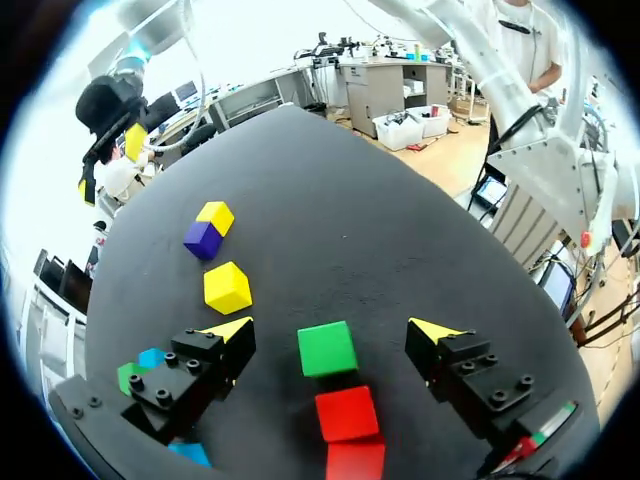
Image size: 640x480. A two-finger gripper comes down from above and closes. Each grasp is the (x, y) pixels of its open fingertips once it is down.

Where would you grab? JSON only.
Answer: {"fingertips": [[294, 360], [371, 344]]}

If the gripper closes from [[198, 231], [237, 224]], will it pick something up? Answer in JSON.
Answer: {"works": true}

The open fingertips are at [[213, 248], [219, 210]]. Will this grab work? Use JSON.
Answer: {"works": false, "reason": "finger_hits_object"}

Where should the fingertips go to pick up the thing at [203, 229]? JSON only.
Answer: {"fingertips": [[195, 265], [237, 208]]}

